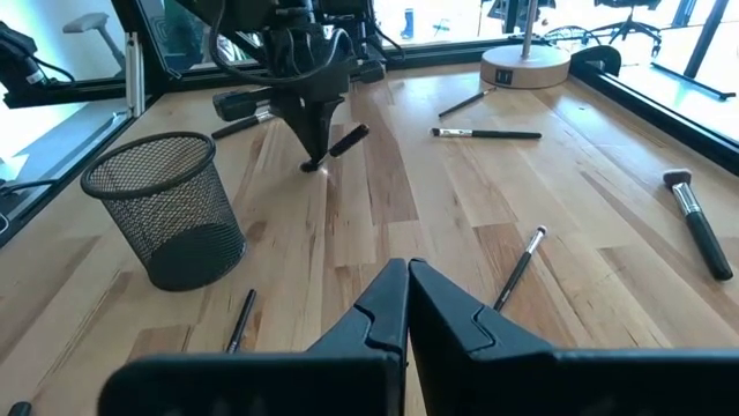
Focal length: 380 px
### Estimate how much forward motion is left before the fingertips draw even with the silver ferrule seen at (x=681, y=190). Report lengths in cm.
22.8 cm

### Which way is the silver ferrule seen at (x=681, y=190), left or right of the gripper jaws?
right

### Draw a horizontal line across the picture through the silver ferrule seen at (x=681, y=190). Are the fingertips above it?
no

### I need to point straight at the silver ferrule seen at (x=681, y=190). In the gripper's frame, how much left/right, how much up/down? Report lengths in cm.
right by 26.7 cm; down by 4.8 cm

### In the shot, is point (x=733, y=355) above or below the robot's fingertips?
below

